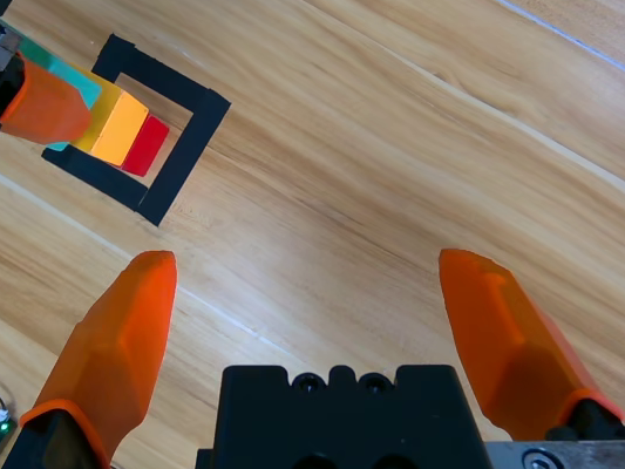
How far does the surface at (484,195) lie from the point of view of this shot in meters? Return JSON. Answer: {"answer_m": 0.322}
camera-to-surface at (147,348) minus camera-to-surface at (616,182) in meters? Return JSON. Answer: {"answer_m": -0.206}
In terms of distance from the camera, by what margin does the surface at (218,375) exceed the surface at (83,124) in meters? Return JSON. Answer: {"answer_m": 0.101}
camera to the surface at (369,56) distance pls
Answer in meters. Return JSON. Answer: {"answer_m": 0.323}
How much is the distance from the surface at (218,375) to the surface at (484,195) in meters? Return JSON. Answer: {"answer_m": 0.224}
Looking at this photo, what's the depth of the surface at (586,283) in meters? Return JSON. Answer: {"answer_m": 0.320}
